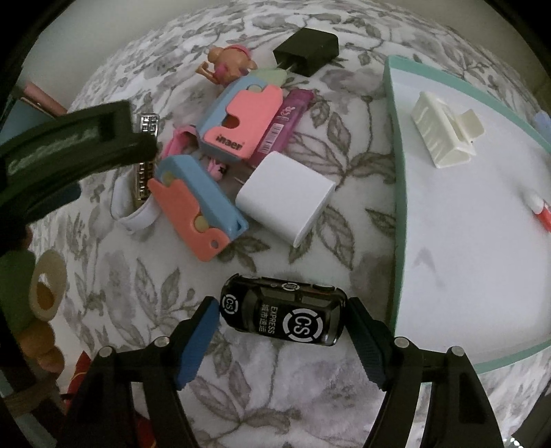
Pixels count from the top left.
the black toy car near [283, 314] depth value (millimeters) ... 96
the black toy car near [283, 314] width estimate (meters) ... 0.030
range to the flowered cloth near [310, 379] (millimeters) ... 113
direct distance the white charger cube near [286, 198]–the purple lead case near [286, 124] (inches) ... 2.4
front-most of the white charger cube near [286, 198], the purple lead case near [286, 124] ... white charger cube
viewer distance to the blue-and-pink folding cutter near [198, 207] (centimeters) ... 11.1
